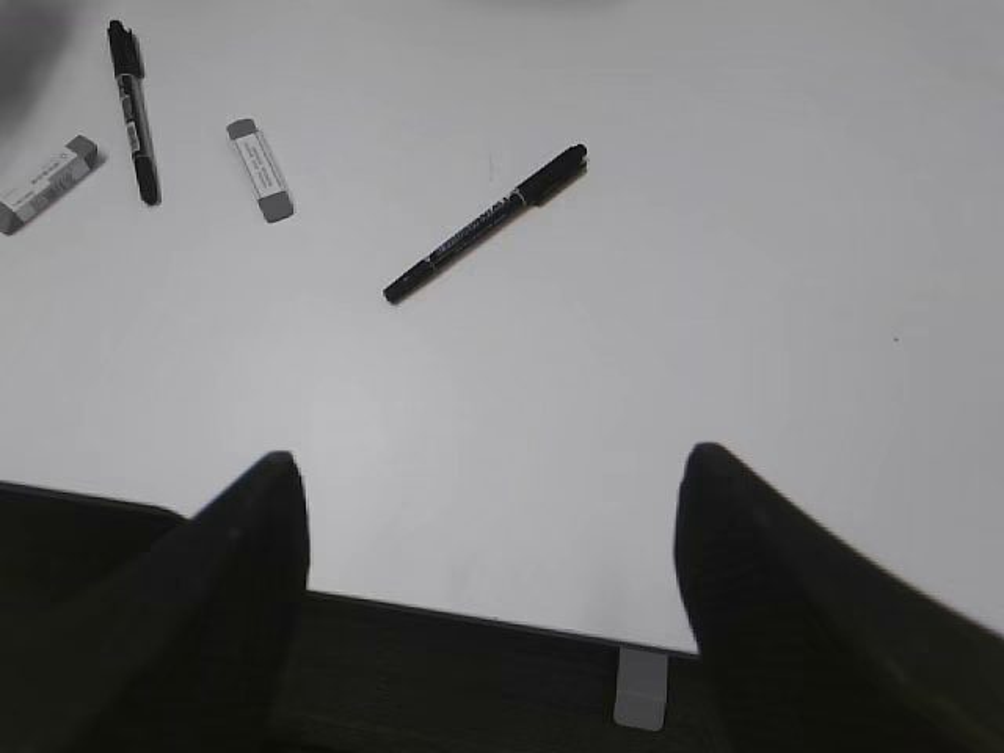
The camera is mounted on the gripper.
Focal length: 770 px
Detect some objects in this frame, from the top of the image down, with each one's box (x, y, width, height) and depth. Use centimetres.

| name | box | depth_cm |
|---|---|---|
| black marker pen | [108, 20, 52, 186] | 44.2 |
| gray eraser | [227, 119, 66, 104] | 39.9 |
| gray eraser | [0, 135, 97, 100] | 39.4 |
| black marker pen | [384, 144, 203, 160] | 40.3 |

